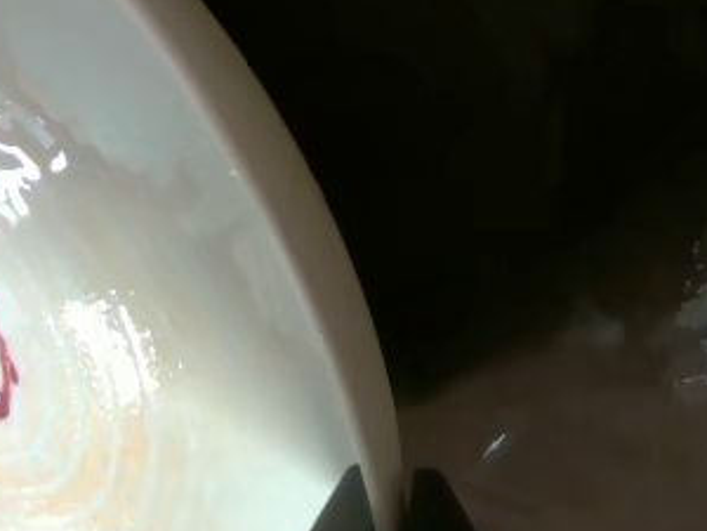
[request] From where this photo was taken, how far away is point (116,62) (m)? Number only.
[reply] 0.094
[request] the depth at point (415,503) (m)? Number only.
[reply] 0.082
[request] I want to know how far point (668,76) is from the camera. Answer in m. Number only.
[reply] 0.075
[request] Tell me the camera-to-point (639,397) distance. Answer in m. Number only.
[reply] 0.094
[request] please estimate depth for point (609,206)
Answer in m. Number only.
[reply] 0.085
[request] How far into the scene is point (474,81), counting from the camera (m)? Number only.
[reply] 0.086
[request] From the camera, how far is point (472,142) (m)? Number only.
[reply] 0.089
